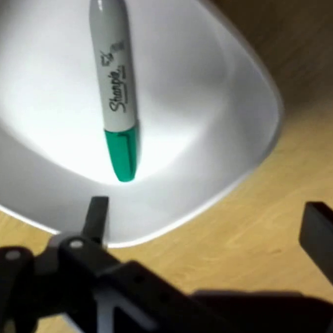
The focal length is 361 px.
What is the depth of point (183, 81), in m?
0.236
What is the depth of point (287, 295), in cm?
9.7
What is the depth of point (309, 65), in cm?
23.3
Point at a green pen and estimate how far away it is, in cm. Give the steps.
Pixel: (118, 93)
Edge pixels: (99, 92), (134, 88)
Apparent size = sqrt((134 - 99)^2 + (92 - 88)^2) = 35 px
Physical size: about 2.3 cm
Distance from the camera = focal length * physical size / apparent size = 361 * 2.3 / 35 = 23.7 cm
